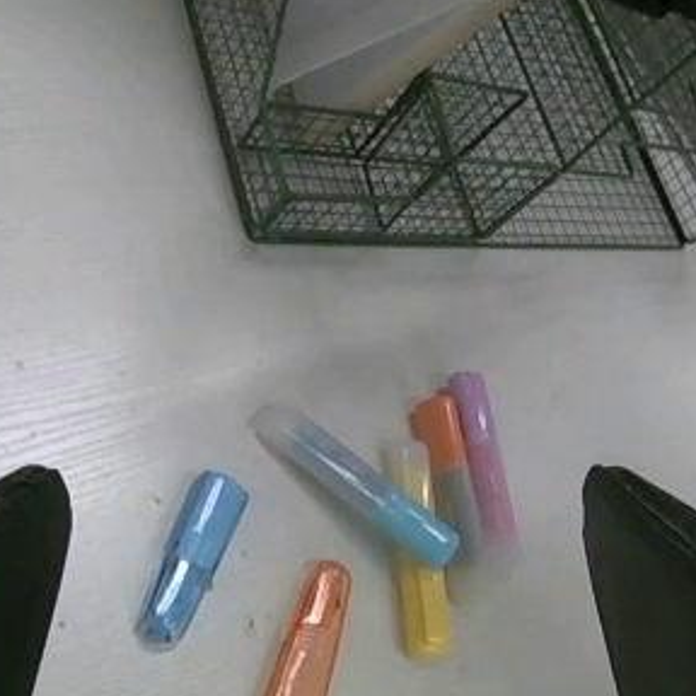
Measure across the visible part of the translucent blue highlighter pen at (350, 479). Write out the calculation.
True span: about 12.3 cm
Edge pixels: (261, 411), (451, 557)
Span in pixels = sqrt((451 - 261)^2 + (557 - 411)^2) = 240 px
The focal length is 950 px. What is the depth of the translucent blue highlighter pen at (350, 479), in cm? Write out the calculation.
Distance from the camera = focal length * true span / span in pixels = 950 * 12.3 / 240 = 48.7 cm
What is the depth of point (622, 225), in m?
0.738
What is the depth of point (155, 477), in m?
0.453
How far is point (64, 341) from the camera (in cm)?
45.9
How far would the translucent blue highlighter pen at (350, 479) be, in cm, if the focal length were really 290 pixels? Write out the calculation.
Distance from the camera = focal length * true span / span in pixels = 290 * 12.3 / 240 = 14.9 cm
